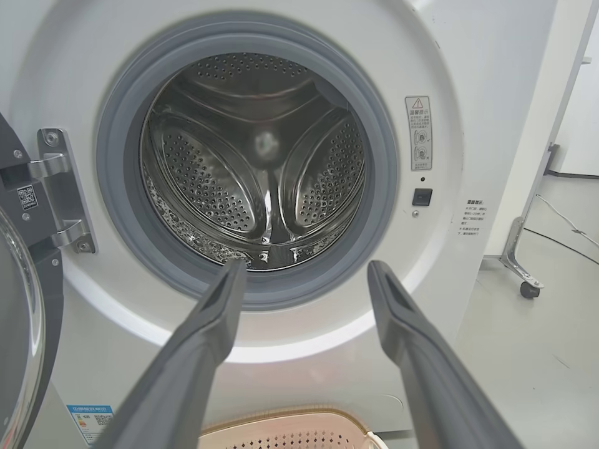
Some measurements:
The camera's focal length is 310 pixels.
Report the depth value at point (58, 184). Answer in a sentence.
The camera sees point (58, 184) at a depth of 0.316 metres.
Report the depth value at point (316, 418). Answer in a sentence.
The camera sees point (316, 418) at a depth of 0.421 metres.
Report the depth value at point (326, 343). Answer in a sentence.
The camera sees point (326, 343) at a depth of 0.395 metres.
